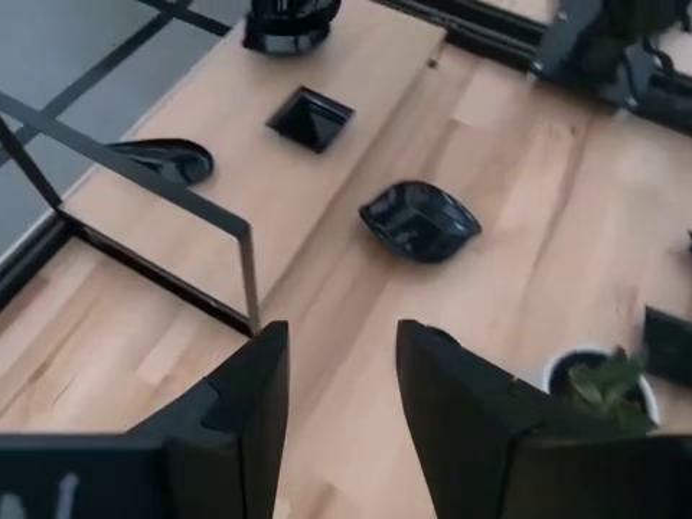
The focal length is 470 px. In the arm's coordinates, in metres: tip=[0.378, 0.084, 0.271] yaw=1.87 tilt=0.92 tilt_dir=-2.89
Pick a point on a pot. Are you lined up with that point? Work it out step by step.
Pot: pixel (590, 355)
Spot straight below the gripper: (300, 492)
Offset right in the picture ≈ 0.198 m
Offset up in the picture ≈ 0.075 m
Picture right, in the arm's axes = (cos(yaw), sin(yaw)) = (cos(1.87), sin(1.87)) = (-0.295, 0.956)
Picture up, in the arm's axes = (-sin(yaw), cos(yaw)) = (-0.956, -0.295)
Move = offset right · picture right + offset up · picture up = 0.198 · (-0.295, 0.956) + 0.075 · (-0.956, -0.295) = (-0.130, 0.167) m
Goal = tip + move = (0.378, 0.084) + (-0.130, 0.167) = (0.248, 0.251) m
Distance to move = √((-0.130)² + 0.167²) = 0.212 m
Lined up (within 0.02 m)? 0.212 ≥ 0.02, so no
